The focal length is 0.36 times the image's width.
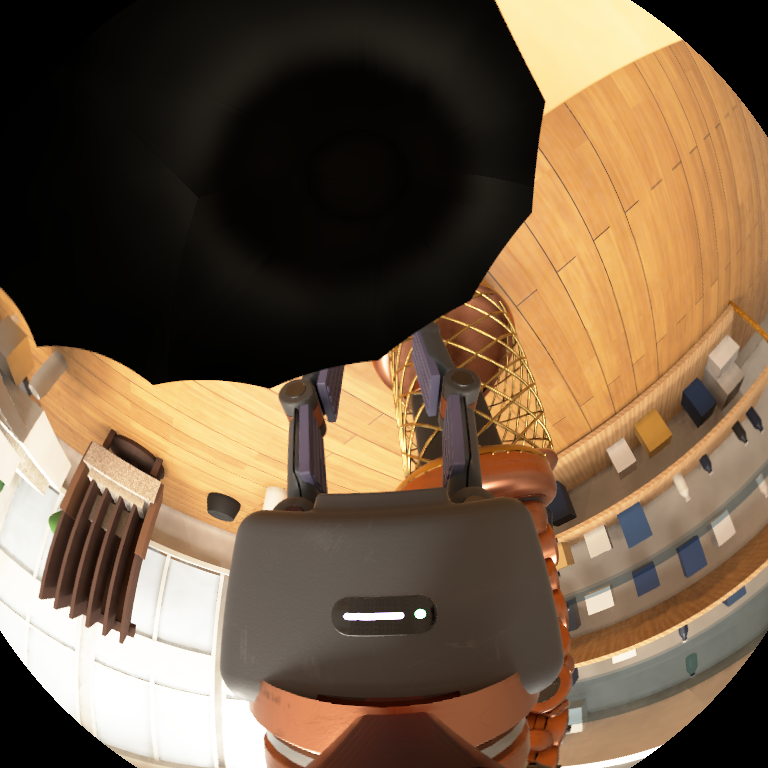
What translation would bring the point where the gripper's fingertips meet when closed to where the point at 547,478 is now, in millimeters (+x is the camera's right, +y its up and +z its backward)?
(301, -185, -285)

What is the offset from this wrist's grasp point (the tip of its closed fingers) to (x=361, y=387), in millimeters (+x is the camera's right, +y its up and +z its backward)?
(-105, -29, -1175)

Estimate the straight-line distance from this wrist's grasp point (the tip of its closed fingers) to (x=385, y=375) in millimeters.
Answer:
875

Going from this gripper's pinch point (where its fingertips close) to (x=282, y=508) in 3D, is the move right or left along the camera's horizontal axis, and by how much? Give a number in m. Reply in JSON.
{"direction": "left", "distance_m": 0.025}

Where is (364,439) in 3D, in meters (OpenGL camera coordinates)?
(-0.114, -0.326, -1.589)

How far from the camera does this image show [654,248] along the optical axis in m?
0.76

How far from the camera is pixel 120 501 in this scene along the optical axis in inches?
51.14

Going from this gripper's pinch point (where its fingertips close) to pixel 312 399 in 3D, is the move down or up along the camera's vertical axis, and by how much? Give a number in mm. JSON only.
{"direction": "down", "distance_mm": 18}

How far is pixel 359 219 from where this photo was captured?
72 mm

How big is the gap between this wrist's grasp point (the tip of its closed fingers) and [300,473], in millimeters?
74

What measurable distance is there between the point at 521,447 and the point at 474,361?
56.5 centimetres

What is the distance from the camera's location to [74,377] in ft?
3.73

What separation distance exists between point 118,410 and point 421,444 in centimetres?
218.7

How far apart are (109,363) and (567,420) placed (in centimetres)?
303.7

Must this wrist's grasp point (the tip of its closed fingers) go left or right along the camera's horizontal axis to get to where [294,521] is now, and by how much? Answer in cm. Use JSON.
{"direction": "left", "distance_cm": 1.7}

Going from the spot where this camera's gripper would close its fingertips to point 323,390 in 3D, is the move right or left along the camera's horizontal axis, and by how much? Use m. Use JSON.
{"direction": "left", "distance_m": 0.021}

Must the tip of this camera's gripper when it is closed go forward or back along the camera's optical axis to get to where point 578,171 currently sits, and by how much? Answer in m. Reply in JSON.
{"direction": "forward", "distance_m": 0.486}

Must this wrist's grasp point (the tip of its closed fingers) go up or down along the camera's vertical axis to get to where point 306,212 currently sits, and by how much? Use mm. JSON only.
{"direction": "up", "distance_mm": 29}

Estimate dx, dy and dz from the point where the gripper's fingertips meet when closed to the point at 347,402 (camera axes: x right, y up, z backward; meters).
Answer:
(-0.181, -0.106, -1.241)

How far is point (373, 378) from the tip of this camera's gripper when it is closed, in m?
1.14
